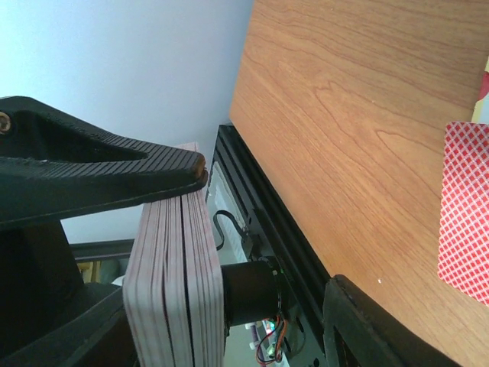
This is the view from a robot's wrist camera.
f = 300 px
In the gripper's forward direction, the gap from the tips to the red-backed card measures 2 inches.
The red-backed card is positioned to the gripper's right.
